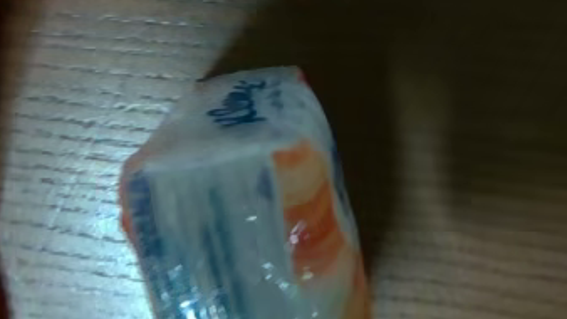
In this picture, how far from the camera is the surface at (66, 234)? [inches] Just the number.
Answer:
5.0
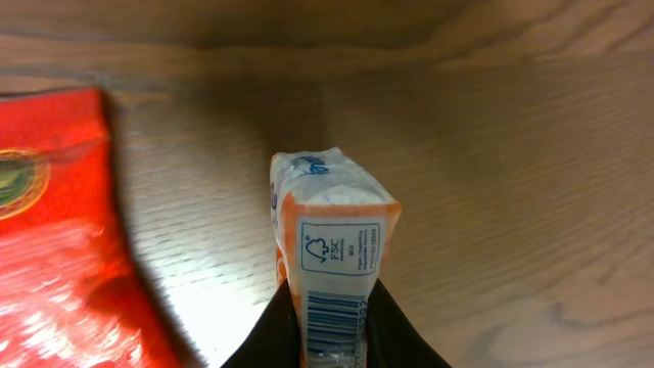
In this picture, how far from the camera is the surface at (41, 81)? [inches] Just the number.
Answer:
5.3
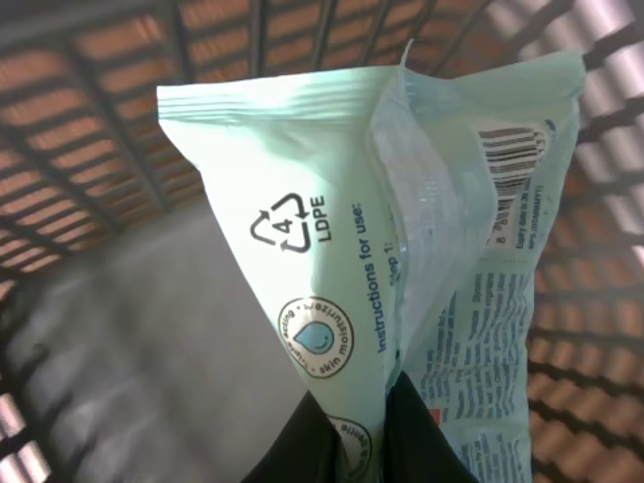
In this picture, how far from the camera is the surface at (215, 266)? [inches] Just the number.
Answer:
13.9
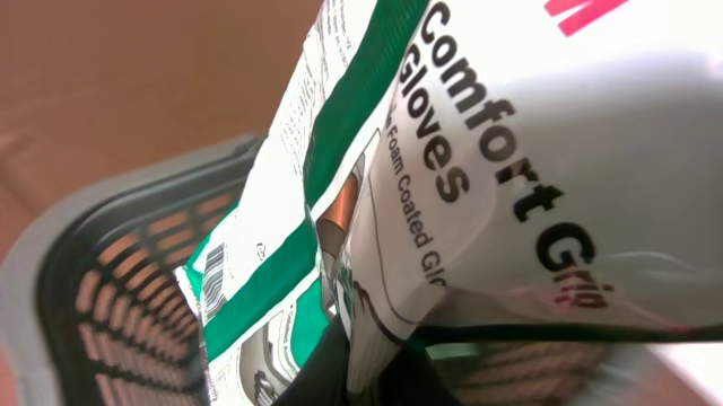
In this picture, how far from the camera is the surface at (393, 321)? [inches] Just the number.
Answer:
2.9
